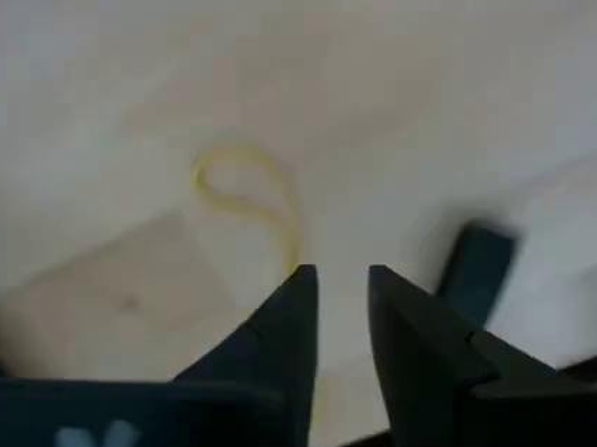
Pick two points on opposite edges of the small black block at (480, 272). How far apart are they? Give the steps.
Real span ≈ 2.3 cm
Endpoints: (448, 260), (505, 283)
Span in the image = sqrt((505 - 448)^2 + (283 - 260)^2) = 61 px
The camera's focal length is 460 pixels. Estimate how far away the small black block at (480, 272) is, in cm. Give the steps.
Depth = focal length * real span / span in the image = 460 * 2.3 / 61 = 17.3 cm
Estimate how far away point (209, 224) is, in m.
0.177
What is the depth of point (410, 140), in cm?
16.4
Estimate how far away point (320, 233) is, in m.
0.178
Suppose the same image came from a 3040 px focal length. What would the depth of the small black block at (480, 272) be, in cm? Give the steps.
Depth = focal length * real span / span in the image = 3040 * 2.3 / 61 = 114.6 cm
